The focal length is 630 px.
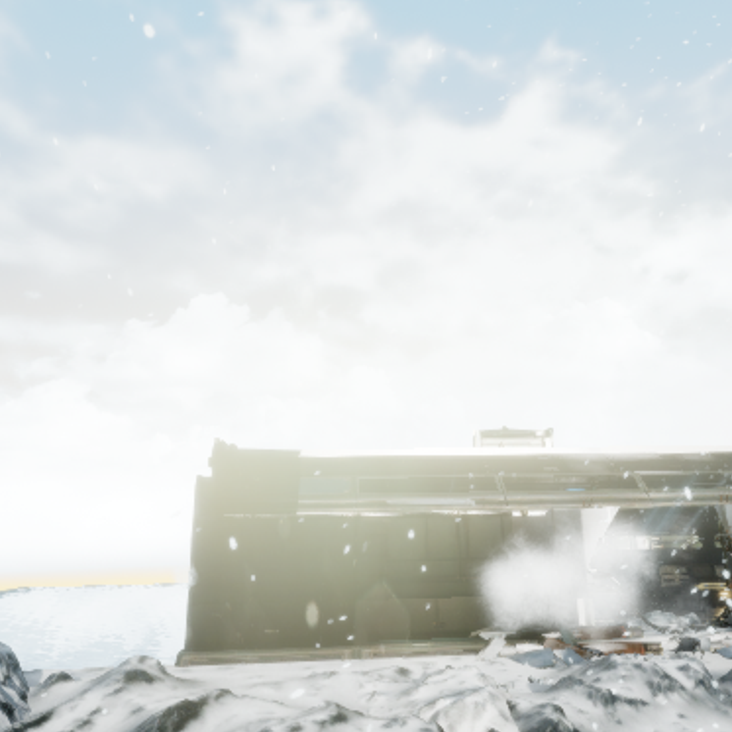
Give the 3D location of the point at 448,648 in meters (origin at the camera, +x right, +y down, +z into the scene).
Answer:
(1.75, 5.95, 12.93)

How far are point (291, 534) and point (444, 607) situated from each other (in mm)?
3748

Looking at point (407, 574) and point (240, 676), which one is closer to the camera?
point (240, 676)

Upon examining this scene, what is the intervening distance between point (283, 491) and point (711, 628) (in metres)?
10.3

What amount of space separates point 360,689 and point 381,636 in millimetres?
3093

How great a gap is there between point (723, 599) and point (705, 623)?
7.04 m

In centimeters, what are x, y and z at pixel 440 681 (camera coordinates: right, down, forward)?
(124, 520, 1012)

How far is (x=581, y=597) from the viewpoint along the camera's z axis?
1405cm

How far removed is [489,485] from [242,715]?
491 inches

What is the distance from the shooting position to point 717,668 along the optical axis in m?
11.8

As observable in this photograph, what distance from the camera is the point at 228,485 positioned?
1525 cm

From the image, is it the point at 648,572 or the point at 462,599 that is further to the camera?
the point at 648,572

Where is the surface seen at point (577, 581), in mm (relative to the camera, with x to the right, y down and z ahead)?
(4755, 4906, 13750)

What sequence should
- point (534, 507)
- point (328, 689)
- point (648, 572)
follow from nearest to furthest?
1. point (328, 689)
2. point (534, 507)
3. point (648, 572)

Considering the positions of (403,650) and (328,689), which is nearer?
(328,689)

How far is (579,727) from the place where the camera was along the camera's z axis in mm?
8778

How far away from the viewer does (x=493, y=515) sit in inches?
565

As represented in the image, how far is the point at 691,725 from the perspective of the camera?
29.7 ft

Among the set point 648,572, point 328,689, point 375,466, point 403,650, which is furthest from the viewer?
point 648,572

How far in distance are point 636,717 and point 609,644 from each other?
11.1 ft

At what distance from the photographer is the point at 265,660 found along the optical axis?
1271 centimetres

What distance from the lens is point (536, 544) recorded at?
47.2ft

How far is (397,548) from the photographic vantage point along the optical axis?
14.1 m
